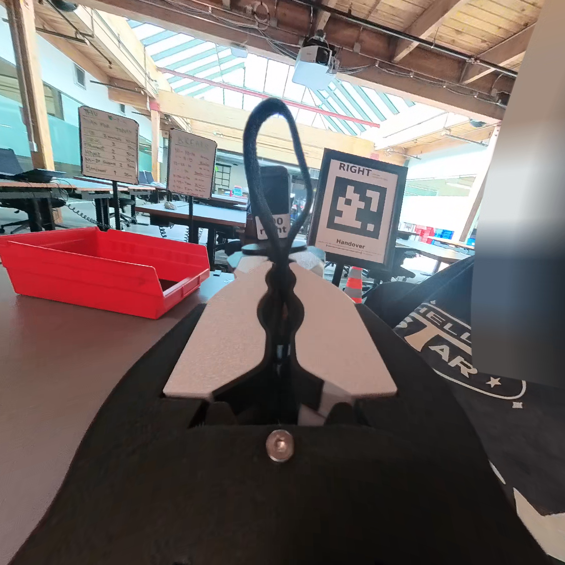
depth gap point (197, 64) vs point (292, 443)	480.6 centimeters
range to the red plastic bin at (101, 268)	38.6 centimeters
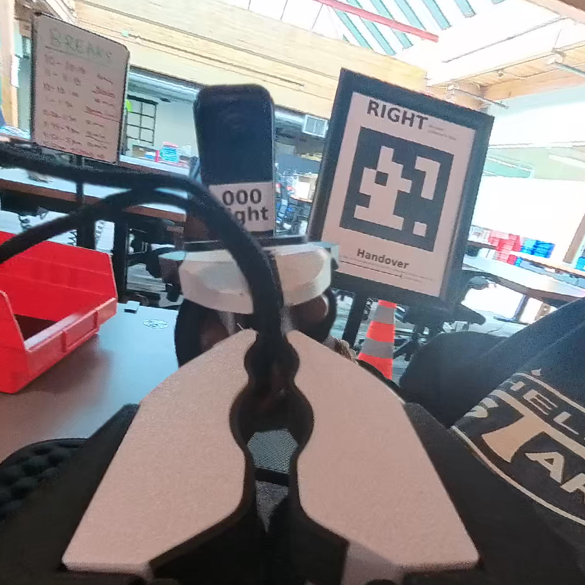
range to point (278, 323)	12.5 centimeters
